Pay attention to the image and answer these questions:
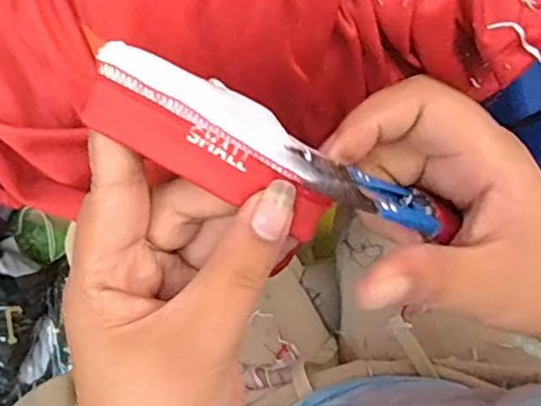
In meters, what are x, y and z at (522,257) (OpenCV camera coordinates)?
(0.089, 0.019, 0.225)

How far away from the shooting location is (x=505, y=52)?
32.6 centimetres

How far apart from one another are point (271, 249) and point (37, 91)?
0.506ft

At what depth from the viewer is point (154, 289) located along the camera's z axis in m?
0.220

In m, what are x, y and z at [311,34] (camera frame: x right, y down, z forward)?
(0.019, -0.078, 0.282)

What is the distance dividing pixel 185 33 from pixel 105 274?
113 millimetres

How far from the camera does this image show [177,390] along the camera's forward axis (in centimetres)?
20.1

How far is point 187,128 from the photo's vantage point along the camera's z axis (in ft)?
0.656

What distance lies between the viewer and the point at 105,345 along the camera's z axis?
20.7cm

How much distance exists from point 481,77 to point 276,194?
19.9cm

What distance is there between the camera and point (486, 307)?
0.723 feet

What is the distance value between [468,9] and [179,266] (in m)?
0.203

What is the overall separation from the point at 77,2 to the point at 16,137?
2.60 inches

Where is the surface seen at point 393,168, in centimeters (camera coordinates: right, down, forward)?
(4.7, -1.4, 23.8)

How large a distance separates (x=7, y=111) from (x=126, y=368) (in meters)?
0.140

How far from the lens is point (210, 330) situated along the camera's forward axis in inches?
7.88

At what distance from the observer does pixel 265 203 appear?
20.6cm

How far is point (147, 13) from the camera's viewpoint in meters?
0.252
